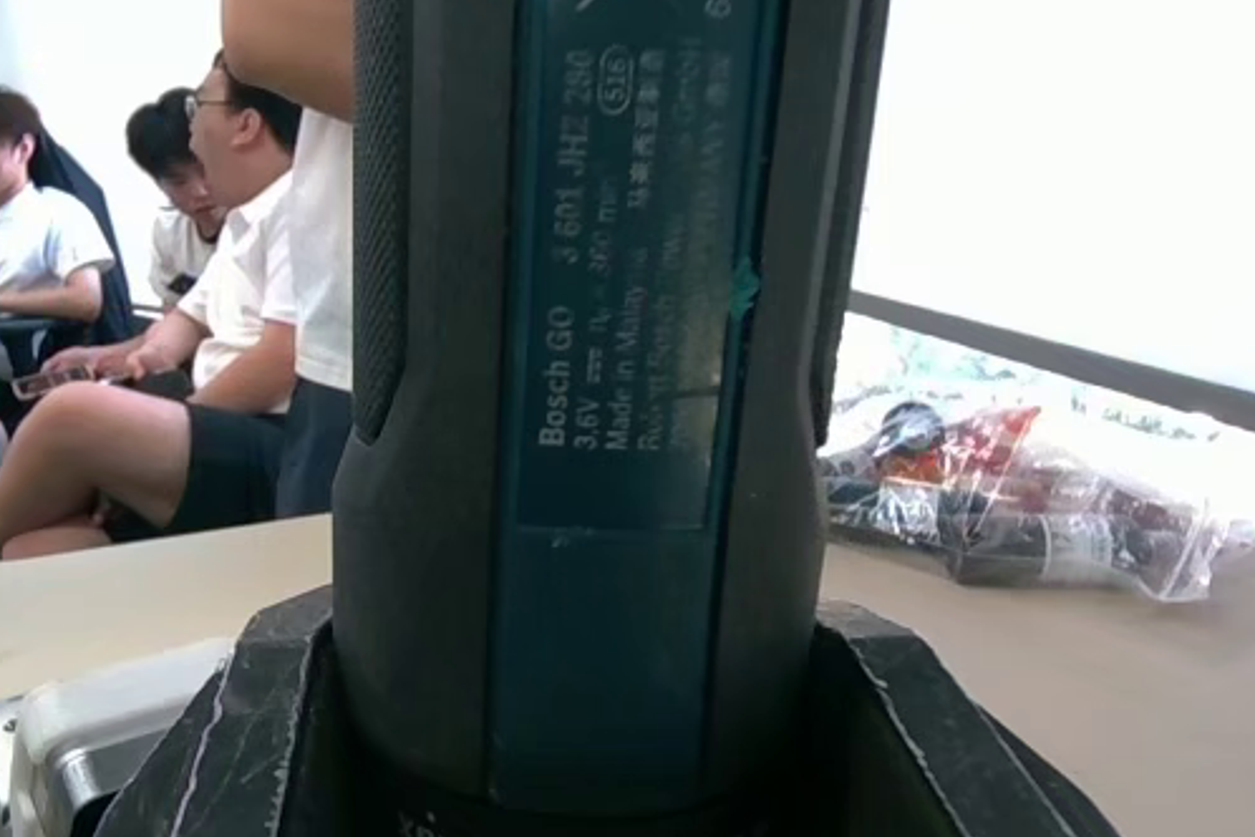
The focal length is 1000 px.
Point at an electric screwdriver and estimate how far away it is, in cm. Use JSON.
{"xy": [618, 97], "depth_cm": 5.7}
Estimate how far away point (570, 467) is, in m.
0.062
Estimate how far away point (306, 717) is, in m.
0.069
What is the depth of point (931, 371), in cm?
94.7
